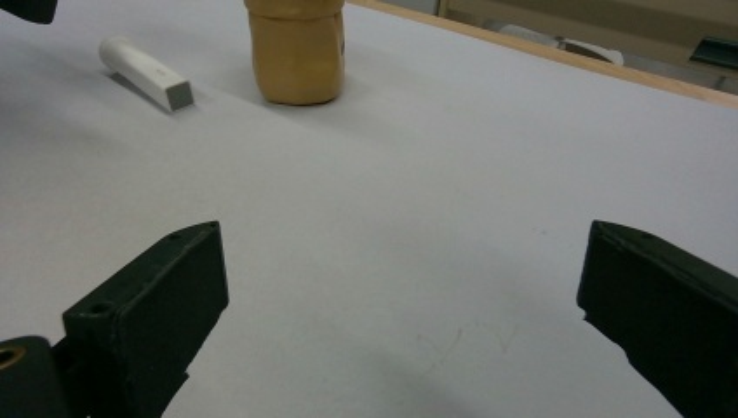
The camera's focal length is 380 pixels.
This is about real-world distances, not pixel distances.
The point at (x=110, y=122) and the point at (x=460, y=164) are 9 inches apart.
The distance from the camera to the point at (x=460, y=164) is 9 inches.
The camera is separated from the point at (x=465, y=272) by 7 inches.
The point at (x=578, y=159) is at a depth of 10 inches.
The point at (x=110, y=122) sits 10 inches from the camera.
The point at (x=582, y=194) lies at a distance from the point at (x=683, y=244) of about 2 inches.
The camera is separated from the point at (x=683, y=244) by 8 inches.
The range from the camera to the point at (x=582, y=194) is 9 inches.
